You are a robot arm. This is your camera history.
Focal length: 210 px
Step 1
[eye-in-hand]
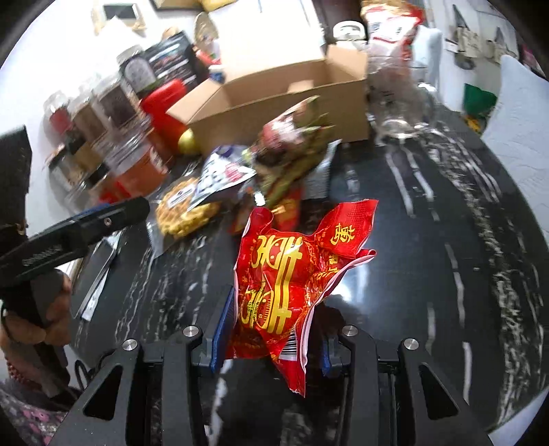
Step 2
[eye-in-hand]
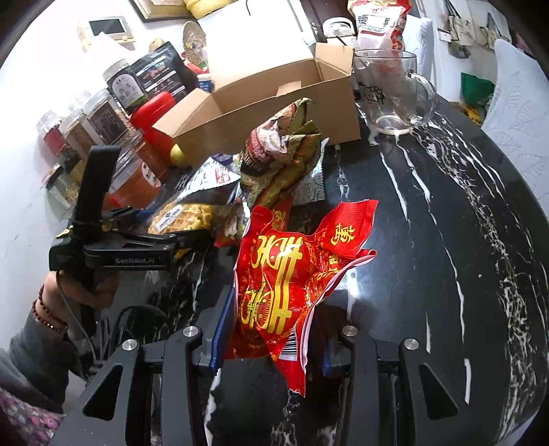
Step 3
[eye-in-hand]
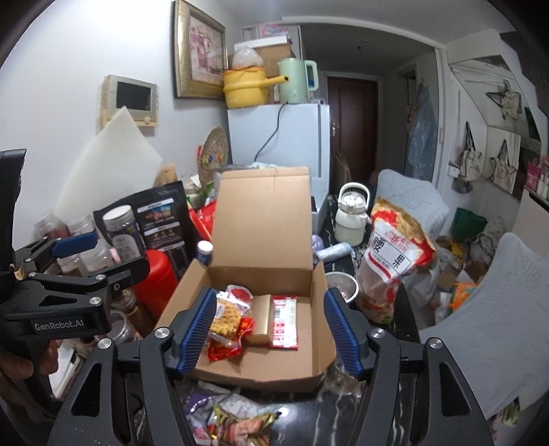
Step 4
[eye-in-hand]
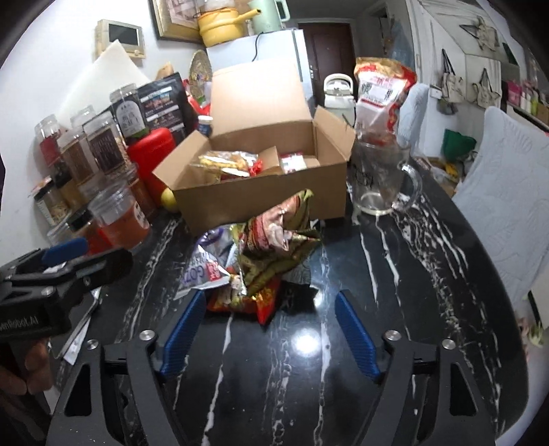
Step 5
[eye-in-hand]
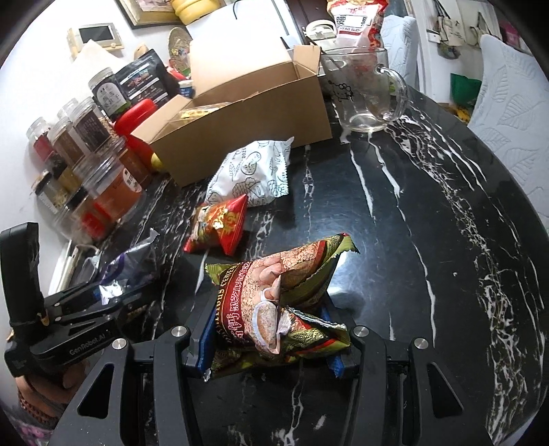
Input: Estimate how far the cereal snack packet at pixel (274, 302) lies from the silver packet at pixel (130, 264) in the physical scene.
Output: The real-world distance between the silver packet at pixel (130, 264) and the cereal snack packet at pixel (274, 302) is approximately 14.6 centimetres.
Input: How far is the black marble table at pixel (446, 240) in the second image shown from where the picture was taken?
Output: The distance between the lens and the black marble table at pixel (446, 240) in the second image shown is 12.7 centimetres.
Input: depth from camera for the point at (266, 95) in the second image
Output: The range from the camera to the point at (266, 95) in the second image is 39.0 centimetres.
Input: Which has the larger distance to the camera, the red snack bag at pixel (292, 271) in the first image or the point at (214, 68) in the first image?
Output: Of the red snack bag at pixel (292, 271) in the first image and the point at (214, 68) in the first image, the more remote from the camera is the point at (214, 68) in the first image.
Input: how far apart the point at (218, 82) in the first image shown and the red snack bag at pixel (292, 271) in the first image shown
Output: A string stretched from the point at (218, 82) in the first image shown to the red snack bag at pixel (292, 271) in the first image shown would measure 46.2 centimetres.
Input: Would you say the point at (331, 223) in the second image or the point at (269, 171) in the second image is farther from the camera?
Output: Ranking the point at (331, 223) in the second image and the point at (269, 171) in the second image by depth, the farther comes out as the point at (269, 171) in the second image.
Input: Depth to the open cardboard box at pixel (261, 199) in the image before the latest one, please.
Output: The camera depth at the open cardboard box at pixel (261, 199) in the image before the latest one is 26.7 centimetres.
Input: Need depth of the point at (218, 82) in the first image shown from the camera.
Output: Seen from the camera, the point at (218, 82) in the first image shown lies at a depth of 37.0 centimetres.
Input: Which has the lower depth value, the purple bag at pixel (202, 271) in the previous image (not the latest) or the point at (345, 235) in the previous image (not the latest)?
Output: Looking at the purple bag at pixel (202, 271) in the previous image (not the latest) and the point at (345, 235) in the previous image (not the latest), what sits nearer the lens is the purple bag at pixel (202, 271) in the previous image (not the latest).
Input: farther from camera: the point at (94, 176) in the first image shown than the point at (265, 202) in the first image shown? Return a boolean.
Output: true
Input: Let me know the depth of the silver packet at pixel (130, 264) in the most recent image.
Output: In camera coordinates, the silver packet at pixel (130, 264) in the most recent image has a depth of 15.5 centimetres.
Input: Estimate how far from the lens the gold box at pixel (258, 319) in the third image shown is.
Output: The range from the camera to the gold box at pixel (258, 319) in the third image shown is 38.3 centimetres.
